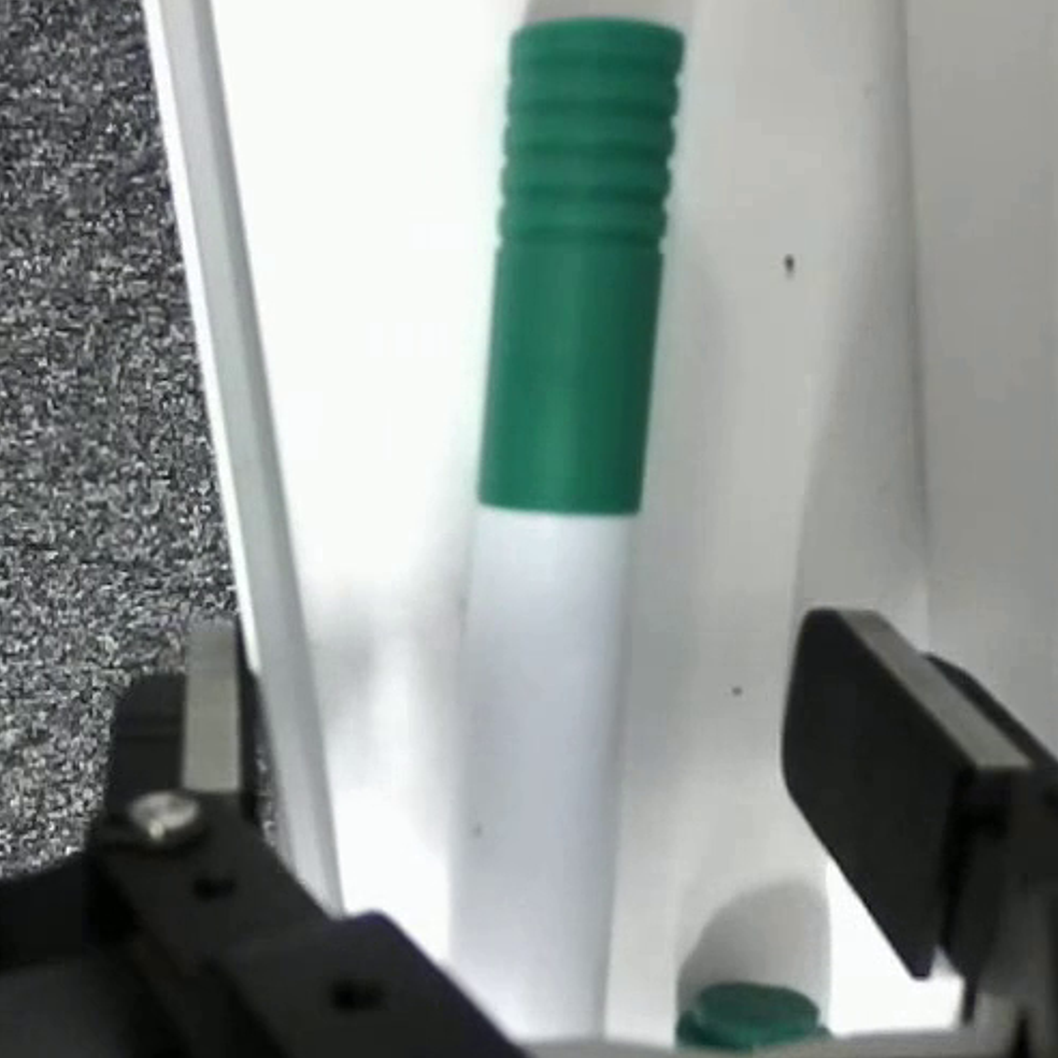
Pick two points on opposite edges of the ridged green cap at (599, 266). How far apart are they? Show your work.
True size ≈ 1.5 cm
Endpoints: (498, 259), (658, 271)
Size in pixels = √((658 - 498)² + (271 - 259)²) = 160 px
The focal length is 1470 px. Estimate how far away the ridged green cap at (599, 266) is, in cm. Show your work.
Depth = focal length · true size / size in pixels = 1470 · 1.5 / 160 = 13.8 cm
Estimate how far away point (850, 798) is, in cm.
15.6
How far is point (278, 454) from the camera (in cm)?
14.7
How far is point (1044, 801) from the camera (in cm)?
12.9
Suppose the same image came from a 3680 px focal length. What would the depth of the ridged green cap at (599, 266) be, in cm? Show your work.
Depth = focal length · true size / size in pixels = 3680 · 1.5 / 160 = 34.5 cm
